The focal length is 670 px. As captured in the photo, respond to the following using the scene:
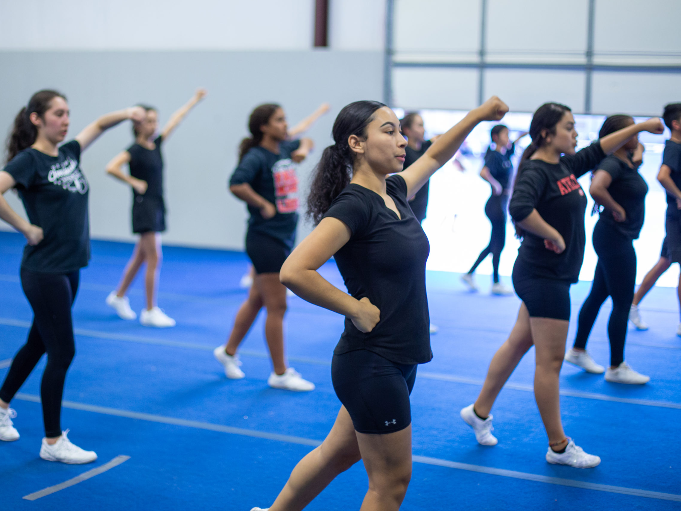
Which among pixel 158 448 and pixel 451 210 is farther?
pixel 451 210

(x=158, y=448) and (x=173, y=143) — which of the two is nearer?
(x=158, y=448)

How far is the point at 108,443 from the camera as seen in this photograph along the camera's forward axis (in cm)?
326

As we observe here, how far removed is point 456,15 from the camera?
869 centimetres

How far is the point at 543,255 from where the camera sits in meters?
2.98

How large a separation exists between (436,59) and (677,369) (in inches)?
221

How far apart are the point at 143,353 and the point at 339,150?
3.29m

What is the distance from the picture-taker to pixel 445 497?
2728mm

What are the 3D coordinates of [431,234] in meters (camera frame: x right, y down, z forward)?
(1.21, -0.28, 8.98)

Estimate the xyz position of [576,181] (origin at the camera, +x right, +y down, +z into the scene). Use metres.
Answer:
(1.09, -0.34, 3.09)

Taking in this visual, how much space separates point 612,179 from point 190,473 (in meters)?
2.91

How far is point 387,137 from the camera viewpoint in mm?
1923

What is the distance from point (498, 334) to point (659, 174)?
1.68m

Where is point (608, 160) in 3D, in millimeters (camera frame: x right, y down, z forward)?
(1632, -577, 4082)

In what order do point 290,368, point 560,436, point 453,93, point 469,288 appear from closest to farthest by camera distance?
point 560,436
point 290,368
point 469,288
point 453,93

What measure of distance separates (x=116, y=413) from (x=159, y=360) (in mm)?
1005

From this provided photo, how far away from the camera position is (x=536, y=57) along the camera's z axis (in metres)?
8.41

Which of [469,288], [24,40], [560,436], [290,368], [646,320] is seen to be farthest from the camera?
[24,40]

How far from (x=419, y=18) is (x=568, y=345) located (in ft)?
17.8

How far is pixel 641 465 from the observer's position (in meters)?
3.00

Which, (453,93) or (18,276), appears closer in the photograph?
(18,276)

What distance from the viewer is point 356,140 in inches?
77.0

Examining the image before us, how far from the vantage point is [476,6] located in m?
8.58
